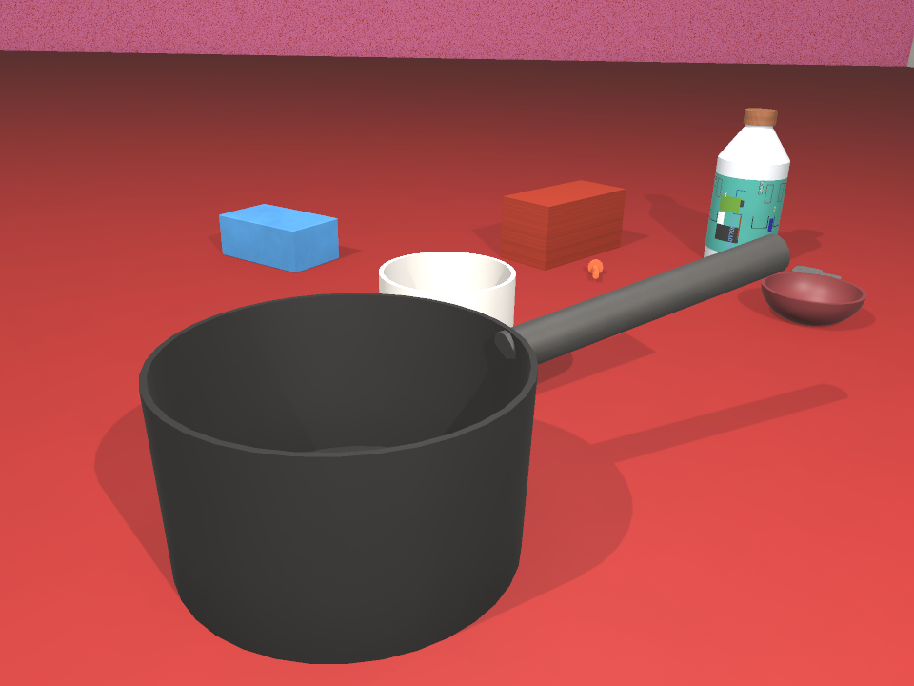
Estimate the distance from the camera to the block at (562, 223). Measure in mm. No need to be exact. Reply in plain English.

785 millimetres, roughly.

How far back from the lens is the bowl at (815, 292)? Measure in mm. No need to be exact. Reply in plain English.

It's roughly 700 millimetres from the lens.

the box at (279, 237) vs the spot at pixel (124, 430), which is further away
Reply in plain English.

The box at (279, 237) lies farther out.

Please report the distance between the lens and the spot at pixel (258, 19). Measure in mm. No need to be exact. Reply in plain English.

Around 3814 millimetres.

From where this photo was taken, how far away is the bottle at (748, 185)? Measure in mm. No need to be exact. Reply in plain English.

Estimated at 768 millimetres.

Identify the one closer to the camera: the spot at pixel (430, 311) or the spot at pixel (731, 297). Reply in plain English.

Pretty sure it's the spot at pixel (430, 311).

